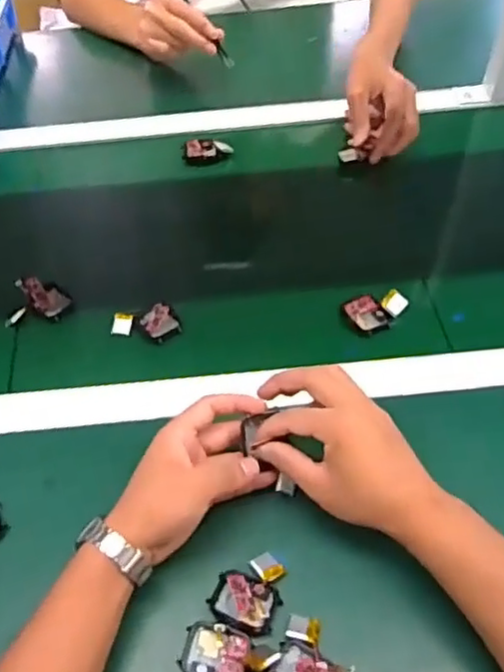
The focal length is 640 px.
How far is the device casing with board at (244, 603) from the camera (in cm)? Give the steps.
Endpoints: (207, 600), (270, 630)
Real span ≈ 5.0 cm
Span in pixels = sqrt((270 - 207)^2 + (630 - 600)^2) = 70 px
Depth = focal length * real span / span in pixels = 640 * 5.0 / 70 = 45.7 cm
